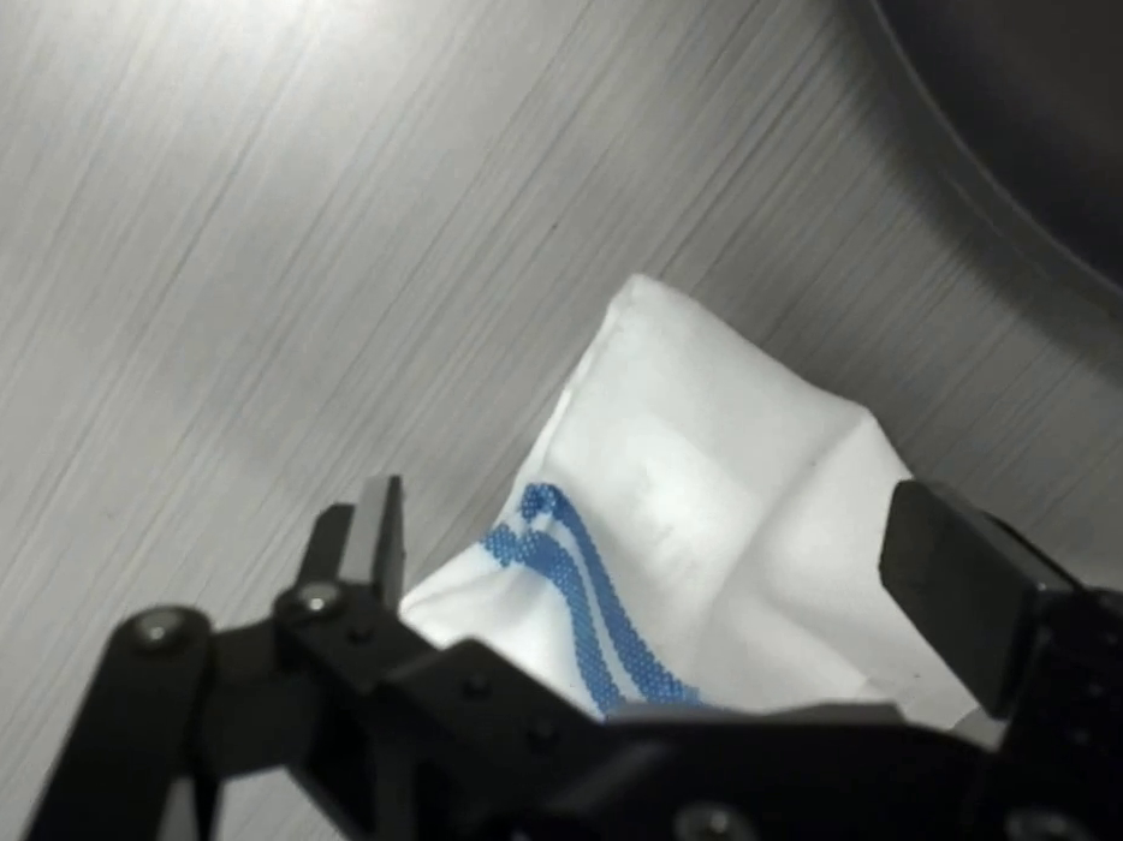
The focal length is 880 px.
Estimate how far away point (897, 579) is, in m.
0.16
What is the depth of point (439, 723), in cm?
8.7
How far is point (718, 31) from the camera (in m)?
0.21
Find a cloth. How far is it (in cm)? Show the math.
Pixel: (669, 578)
Edge pixels: (531, 452), (960, 718)
Span in pixels = √((960 - 531)² + (718 - 452)²) = 505 px
Real span ≈ 13.7 cm
Distance = focal length × real span / span in pixels = 880 × 13.7 / 505 = 23.9 cm
